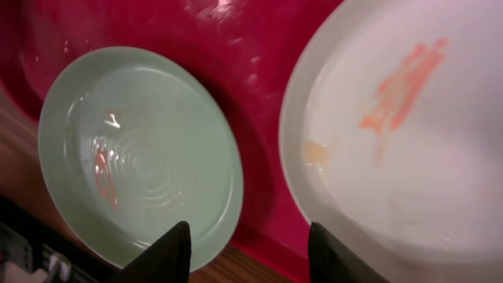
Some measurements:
tool tip to the wet red plastic tray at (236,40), in tool frame
Give it in centimeters. No need to be exact. Write numbers in words. -> One centimetre to the left, then six centimetres up, then eleven centimetres forward
left or right of the jaws: the stained turquoise plate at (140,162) -> Left
What's the depth of the stained turquoise plate in this frame? Give it in centimeters. No need to be exact. Write numbers in words. -> Twenty-two centimetres
